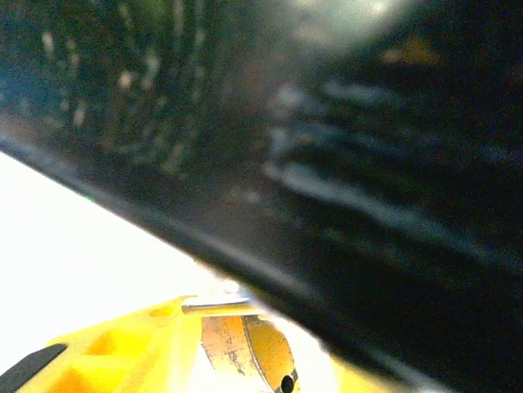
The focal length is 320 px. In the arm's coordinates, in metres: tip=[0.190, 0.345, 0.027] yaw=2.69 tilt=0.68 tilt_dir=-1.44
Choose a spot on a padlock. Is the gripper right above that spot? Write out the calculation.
Padlock: at (245, 344)
Going straight down, the gripper lands at: (264, 311)
Offset right in the image ≈ -0.004 m
Offset up in the image ≈ -0.008 m
Image right, in the arm's axes = (cos(yaw), sin(yaw)) = (cos(2.69), sin(2.69)) = (-0.900, 0.436)
Image up, in the arm's axes = (-sin(yaw), cos(yaw)) = (-0.436, -0.900)
Move = offset right × image right + offset up × image up = -0.004 × (-0.900, 0.436) + (-0.008) × (-0.436, -0.900) = (0.007, 0.005) m
New position = tip + move = (0.190, 0.345) + (0.007, 0.005) = (0.197, 0.350) m
Length of the move = √(0.007² + 0.005²) = 0.009 m
Lined up (within 0.02 m)? 0.009 < 0.02, so yes
